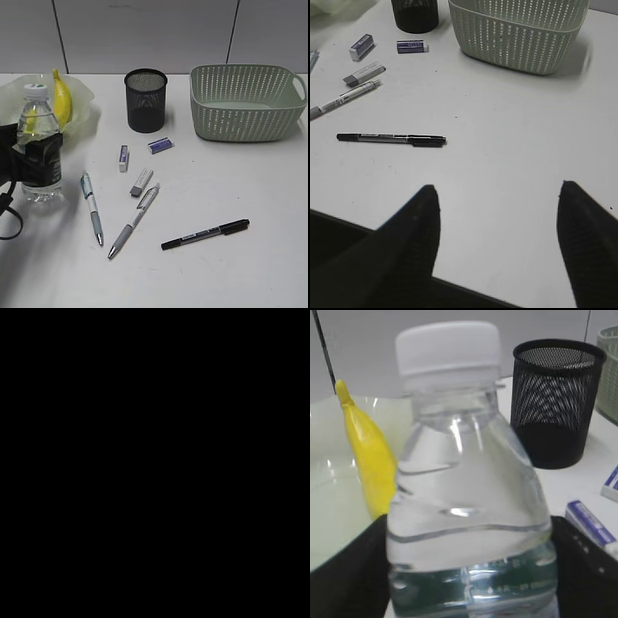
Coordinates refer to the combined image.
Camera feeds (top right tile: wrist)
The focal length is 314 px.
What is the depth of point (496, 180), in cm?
38.5
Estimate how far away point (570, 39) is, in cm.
45.5
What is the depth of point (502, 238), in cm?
34.3
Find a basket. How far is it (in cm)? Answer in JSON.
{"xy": [514, 32], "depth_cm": 45.0}
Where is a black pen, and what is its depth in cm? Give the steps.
Pixel: (391, 138)
Endpoints: (337, 138), (446, 141)
Apparent size = sqrt((446 - 337)^2 + (141 - 138)^2) = 109 px
Real size: about 13.7 cm
Distance = focal length * real size / apparent size = 314 * 13.7 / 109 = 39.5 cm
